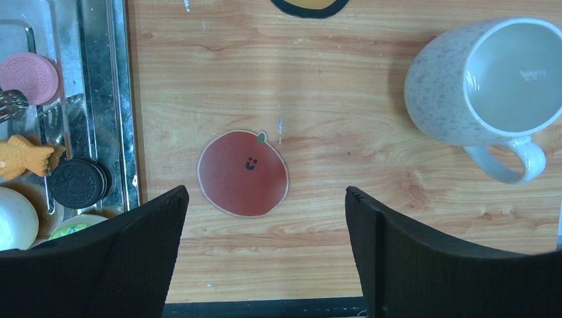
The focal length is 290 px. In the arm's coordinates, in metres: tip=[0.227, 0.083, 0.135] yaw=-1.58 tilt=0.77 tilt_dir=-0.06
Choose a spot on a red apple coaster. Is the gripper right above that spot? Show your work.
Red apple coaster: pixel (242, 172)
Spot straight below the gripper: (266, 165)
Gap right in the image ≈ -0.023 m
Gap up in the image ≈ -0.007 m
Image right, in the arm's axes = (cos(yaw), sin(yaw)) = (cos(-1.58), sin(-1.58)) = (-0.009, -1.000)
Image up, in the arm's axes = (-sin(yaw), cos(yaw)) = (1.000, -0.009)
Move = gap right · image right + gap up · image up = -0.023 · (-0.009, -1.000) + (-0.007) · (1.000, -0.009) = (-0.007, 0.023) m
Target = tip + move = (0.227, 0.083) + (-0.007, 0.023) = (0.220, 0.106) m
Distance to move = √((-0.007)² + 0.023²) = 0.024 m
Lined up (within 0.02 m)? 0.024 ≥ 0.02, so no
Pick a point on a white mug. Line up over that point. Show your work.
White mug: pixel (491, 79)
Spot straight below the gripper: (266, 165)
Gap right in the image ≈ 0.198 m
Gap up in the image ≈ 0.078 m
Image right, in the arm's axes = (cos(yaw), sin(yaw)) = (cos(-1.58), sin(-1.58)) = (-0.009, -1.000)
Image up, in the arm's axes = (-sin(yaw), cos(yaw)) = (1.000, -0.009)
Move = gap right · image right + gap up · image up = 0.198 · (-0.009, -1.000) + 0.078 · (1.000, -0.009) = (0.076, -0.199) m
Target = tip + move = (0.227, 0.083) + (0.076, -0.199) = (0.303, -0.116) m
Distance to move = √(0.076² + (-0.199)²) = 0.213 m
Already lined up (within 0.02 m)? 0.213 ≥ 0.02, so no
